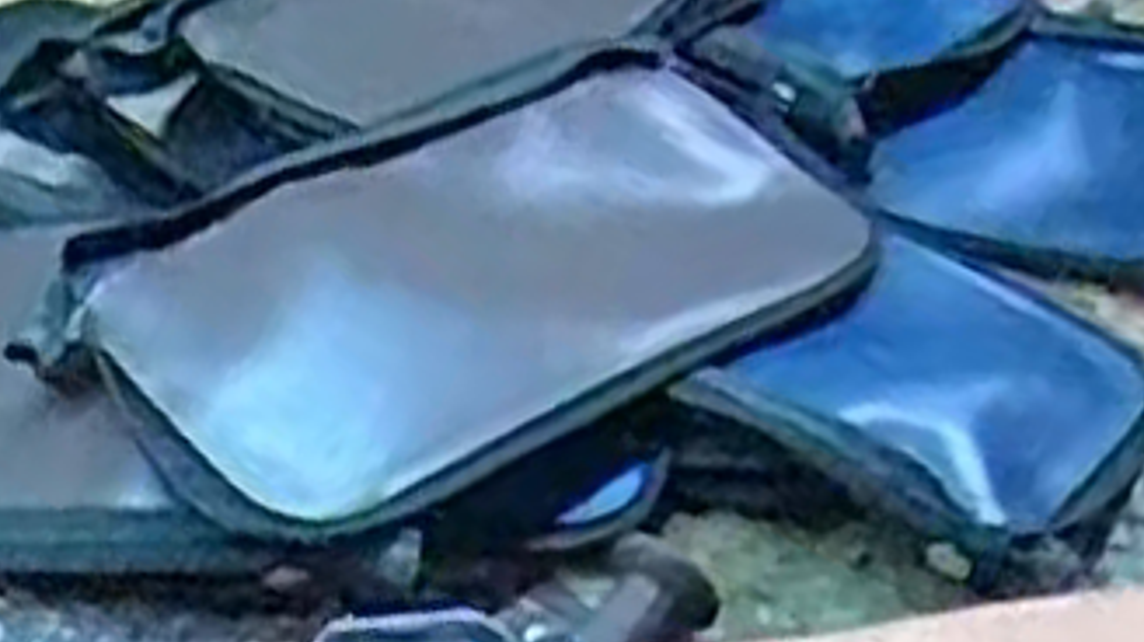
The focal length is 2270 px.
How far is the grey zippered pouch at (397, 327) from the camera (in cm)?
60.5
